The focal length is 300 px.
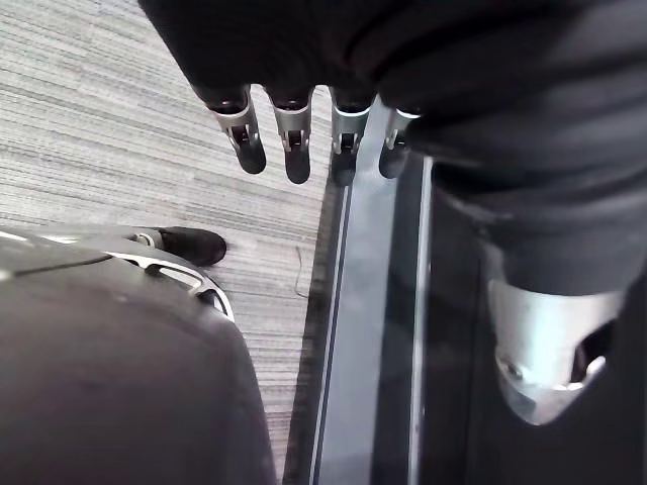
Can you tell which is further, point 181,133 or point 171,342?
point 181,133

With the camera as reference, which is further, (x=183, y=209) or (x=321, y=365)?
(x=183, y=209)

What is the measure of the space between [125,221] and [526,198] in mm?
596

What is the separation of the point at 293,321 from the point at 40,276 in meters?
0.52

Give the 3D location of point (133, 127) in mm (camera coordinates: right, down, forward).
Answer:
(-343, -214, 533)

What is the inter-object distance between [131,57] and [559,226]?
70.5cm

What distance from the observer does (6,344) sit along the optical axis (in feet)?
0.27

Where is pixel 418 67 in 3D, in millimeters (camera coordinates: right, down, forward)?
(16, -34, 57)

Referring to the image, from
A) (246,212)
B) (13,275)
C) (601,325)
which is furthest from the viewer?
(246,212)

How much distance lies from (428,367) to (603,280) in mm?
561

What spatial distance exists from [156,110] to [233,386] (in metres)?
0.59

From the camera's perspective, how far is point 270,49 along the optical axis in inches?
2.72

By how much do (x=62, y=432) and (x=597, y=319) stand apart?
13.4 cm

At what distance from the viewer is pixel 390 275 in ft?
1.86

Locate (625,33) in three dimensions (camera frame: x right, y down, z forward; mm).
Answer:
(40, -30, 41)

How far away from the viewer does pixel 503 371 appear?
0.10 metres

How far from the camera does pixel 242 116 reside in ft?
0.40

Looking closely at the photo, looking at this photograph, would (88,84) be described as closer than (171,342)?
No

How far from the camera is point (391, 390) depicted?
544mm

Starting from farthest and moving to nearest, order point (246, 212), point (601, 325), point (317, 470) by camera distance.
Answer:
point (246, 212) → point (317, 470) → point (601, 325)

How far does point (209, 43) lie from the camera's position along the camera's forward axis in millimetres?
70

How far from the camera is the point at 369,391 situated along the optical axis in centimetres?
52.7

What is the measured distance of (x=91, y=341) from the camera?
0.10m
